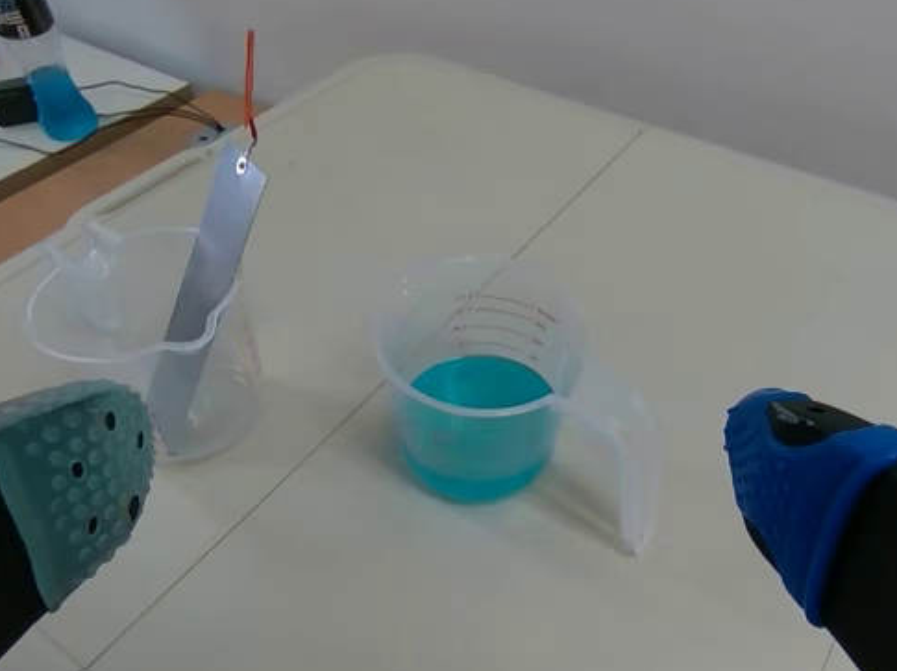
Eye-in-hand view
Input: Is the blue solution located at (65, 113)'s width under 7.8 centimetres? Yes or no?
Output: yes
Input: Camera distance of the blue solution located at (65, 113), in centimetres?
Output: about 93.4 centimetres
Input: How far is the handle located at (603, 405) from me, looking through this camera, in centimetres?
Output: about 29.4 centimetres
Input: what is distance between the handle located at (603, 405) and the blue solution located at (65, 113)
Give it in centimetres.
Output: about 96.3 centimetres
